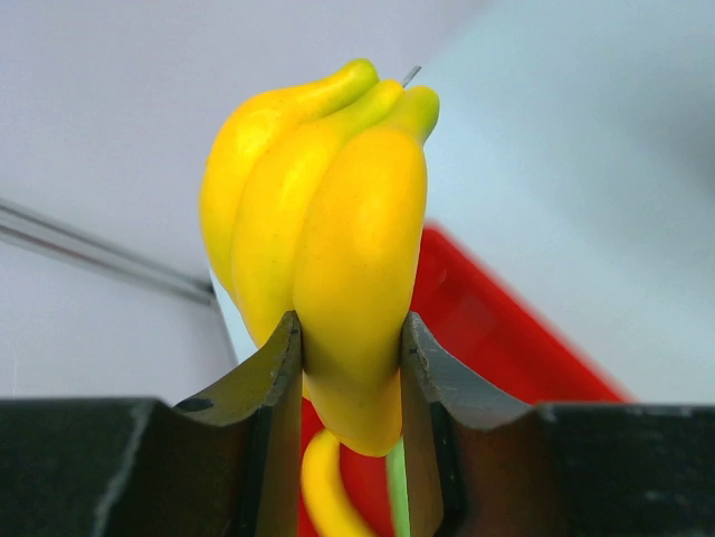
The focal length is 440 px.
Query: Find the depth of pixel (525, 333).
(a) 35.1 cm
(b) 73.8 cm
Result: a
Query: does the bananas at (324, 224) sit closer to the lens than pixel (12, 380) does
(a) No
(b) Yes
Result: b
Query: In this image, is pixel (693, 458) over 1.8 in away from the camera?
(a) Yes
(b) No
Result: b
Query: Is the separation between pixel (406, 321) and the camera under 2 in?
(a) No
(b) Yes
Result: a
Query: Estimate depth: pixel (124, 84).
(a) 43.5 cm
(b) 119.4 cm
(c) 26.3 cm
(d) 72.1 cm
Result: a
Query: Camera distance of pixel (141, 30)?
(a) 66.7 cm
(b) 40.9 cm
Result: b
